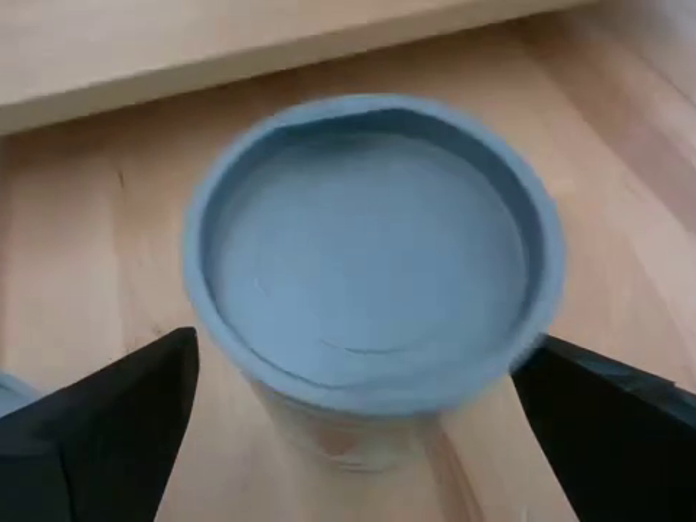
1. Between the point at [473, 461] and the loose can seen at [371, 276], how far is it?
about 3.4 in
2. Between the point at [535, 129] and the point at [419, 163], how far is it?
about 5.1 in
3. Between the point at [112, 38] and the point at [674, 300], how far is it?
about 8.8 in
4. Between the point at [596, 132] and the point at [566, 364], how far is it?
about 5.9 in
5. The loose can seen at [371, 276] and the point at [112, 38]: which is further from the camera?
the point at [112, 38]
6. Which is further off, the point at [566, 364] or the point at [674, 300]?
the point at [674, 300]
